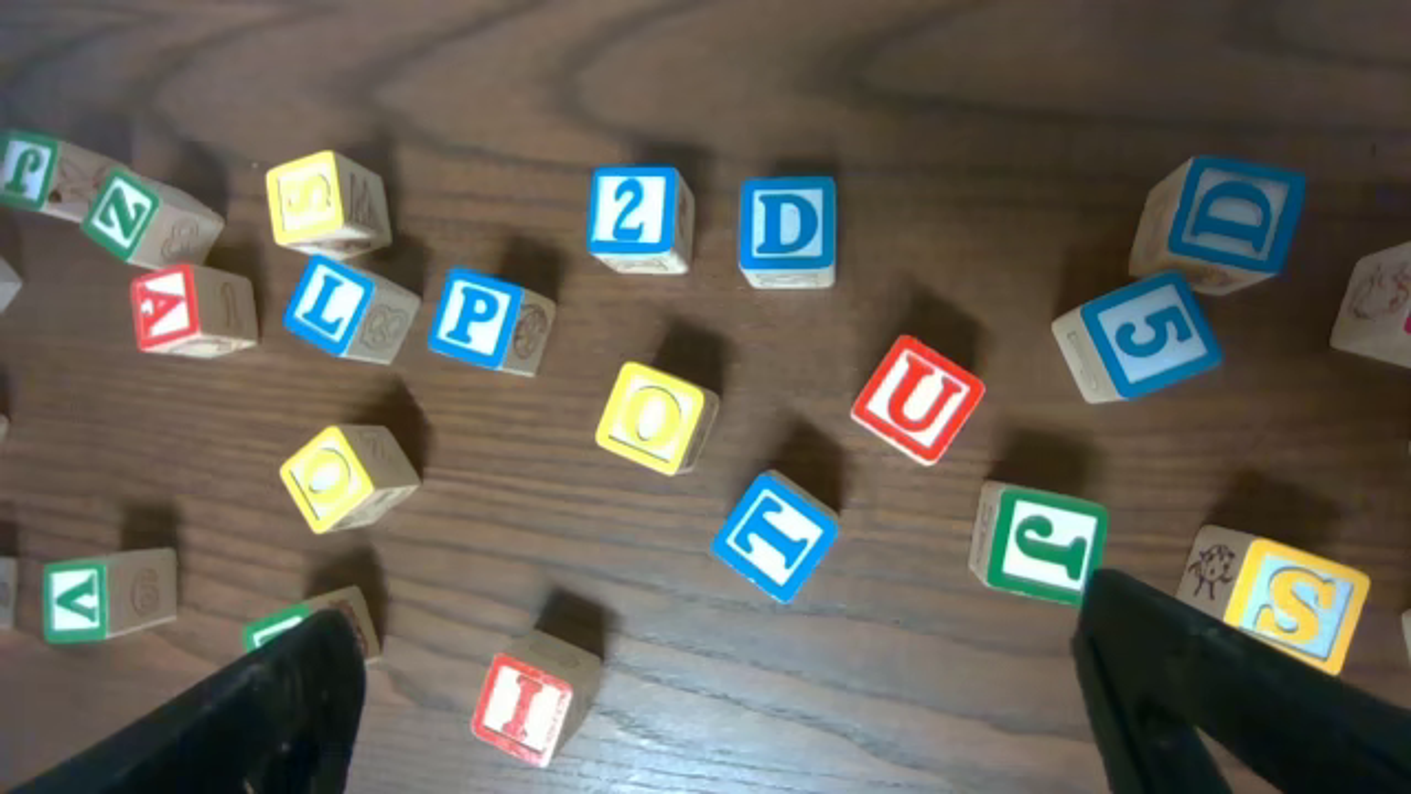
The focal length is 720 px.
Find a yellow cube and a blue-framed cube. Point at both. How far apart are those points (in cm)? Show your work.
Yellow cube: pixel (658, 417), depth ≈ 23.3 cm
Blue-framed cube: pixel (777, 539), depth ≈ 22.2 cm
Difference across the image ≈ 5.3 cm
Depth difference = 23.3 - 22.2 = 1.1 cm
Total distance = √(difference across the image² + depth difference²) = √(5.3² + 1.1²) = 5.4 cm
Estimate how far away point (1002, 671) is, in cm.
23.5
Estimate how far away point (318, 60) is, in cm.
30.3
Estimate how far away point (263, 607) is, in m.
0.29
